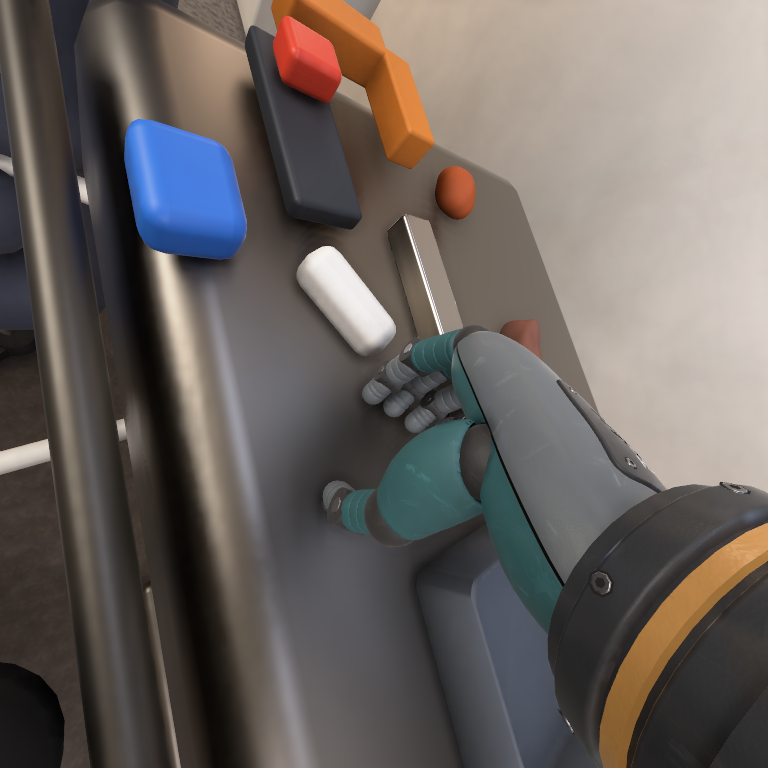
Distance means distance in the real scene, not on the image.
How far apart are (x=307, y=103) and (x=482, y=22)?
1366mm

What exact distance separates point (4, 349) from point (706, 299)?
1722 millimetres

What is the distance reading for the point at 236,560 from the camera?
0.503 ft

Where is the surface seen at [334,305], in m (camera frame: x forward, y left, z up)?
(0.198, 0.029, 0.045)

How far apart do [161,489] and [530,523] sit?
0.538ft

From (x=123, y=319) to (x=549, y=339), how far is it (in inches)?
15.80

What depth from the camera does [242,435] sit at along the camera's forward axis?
167mm

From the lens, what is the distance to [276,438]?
0.175m

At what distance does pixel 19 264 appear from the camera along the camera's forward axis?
423 mm

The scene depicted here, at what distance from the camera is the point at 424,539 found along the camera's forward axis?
0.214m

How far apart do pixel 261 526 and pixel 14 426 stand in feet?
3.803

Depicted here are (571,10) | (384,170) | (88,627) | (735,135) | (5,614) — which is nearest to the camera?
(88,627)

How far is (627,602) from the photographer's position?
52 mm

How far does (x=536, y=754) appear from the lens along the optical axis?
0.215 meters

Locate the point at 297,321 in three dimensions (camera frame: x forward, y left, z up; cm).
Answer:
(20.2, 5.1, 3.7)

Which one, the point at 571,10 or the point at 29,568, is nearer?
the point at 29,568

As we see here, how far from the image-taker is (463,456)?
97mm

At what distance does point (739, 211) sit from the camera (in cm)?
73.3

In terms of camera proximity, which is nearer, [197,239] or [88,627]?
[88,627]

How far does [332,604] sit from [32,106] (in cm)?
25.5

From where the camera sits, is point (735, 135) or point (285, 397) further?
point (735, 135)

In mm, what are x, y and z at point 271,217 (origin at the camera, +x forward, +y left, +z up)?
(212, 69, 103)

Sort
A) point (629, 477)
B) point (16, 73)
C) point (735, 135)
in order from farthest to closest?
point (735, 135) > point (16, 73) > point (629, 477)
